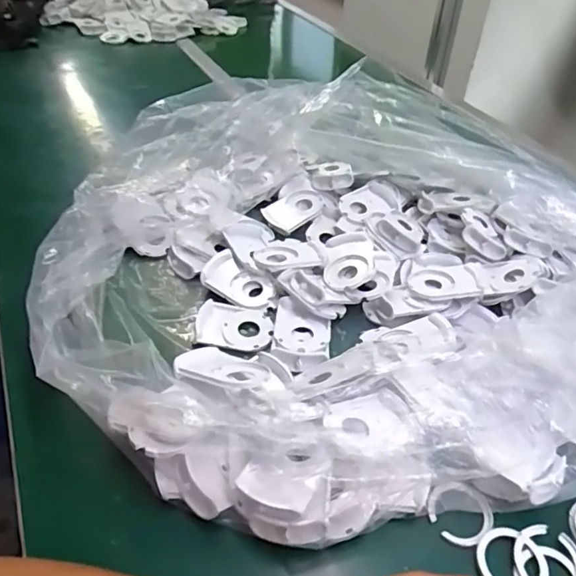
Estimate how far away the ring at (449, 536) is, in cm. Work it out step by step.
Opposite edges: (427, 515), (493, 515)
Actual size ≈ 5.2 cm
Size in pixels = 493 − 427 = 66 px
Focal length ≈ 510 px
Depth = focal length × actual size ÷ size in pixels = 510 × 5.2 ÷ 66 = 40.2 cm
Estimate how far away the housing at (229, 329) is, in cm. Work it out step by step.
Opposite edges: (195, 319), (271, 334)
Actual size ≈ 8.1 cm
Size in pixels = √((271 − 195)² + (334 − 319)²) = 77 px
Depth = focal length × actual size ÷ size in pixels = 510 × 8.1 ÷ 77 = 53.6 cm
